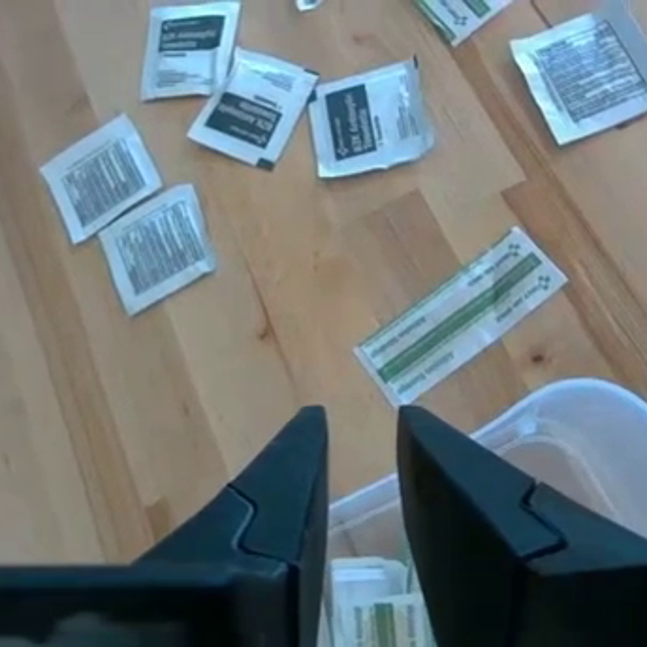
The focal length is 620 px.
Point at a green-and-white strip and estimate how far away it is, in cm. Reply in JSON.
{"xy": [476, 307], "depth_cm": 26.4}
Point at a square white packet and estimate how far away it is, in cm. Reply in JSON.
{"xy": [192, 29], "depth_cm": 33.0}
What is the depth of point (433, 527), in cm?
8.6
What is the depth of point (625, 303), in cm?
25.0
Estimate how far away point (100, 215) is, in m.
0.319
